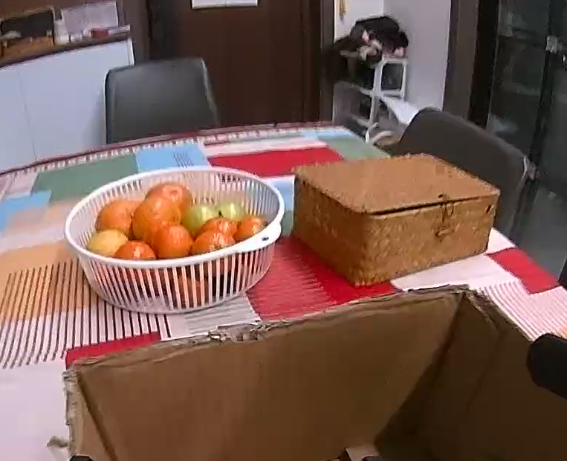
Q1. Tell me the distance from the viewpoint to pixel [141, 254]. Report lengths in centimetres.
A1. approximately 44.4 centimetres

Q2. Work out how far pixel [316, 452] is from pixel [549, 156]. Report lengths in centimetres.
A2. approximately 162.7 centimetres

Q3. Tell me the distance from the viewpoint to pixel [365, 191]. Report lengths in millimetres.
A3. approximately 529 millimetres

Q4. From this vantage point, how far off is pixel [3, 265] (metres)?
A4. approximately 0.556 metres

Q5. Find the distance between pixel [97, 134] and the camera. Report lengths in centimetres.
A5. approximately 175.6 centimetres

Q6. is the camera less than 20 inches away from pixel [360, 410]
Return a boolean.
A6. true

